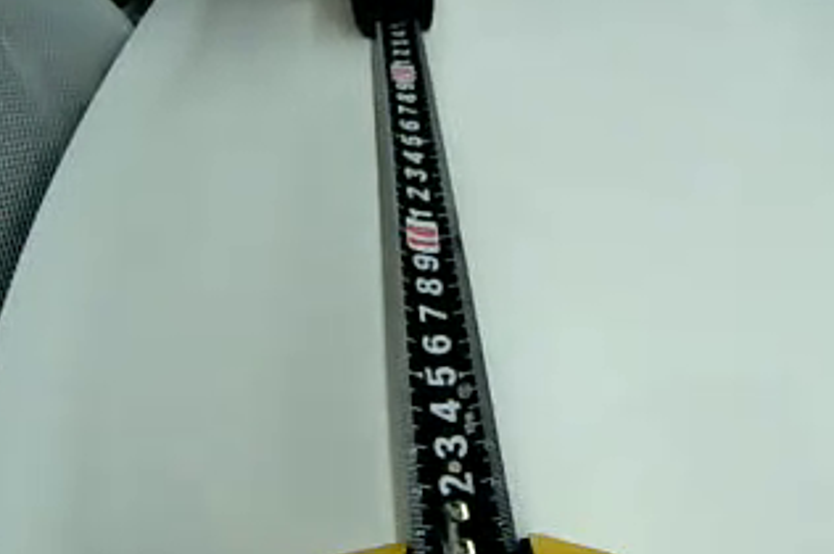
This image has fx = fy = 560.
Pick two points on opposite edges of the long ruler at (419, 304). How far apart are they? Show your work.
Physical span ≈ 2.3 cm
Edges: (389, 310), (472, 295)
Apparent span = sqrt((472 - 389)^2 + (310 - 295)^2) = 84 px
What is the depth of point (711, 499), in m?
0.13
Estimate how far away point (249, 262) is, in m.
0.18
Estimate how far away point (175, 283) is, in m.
0.17
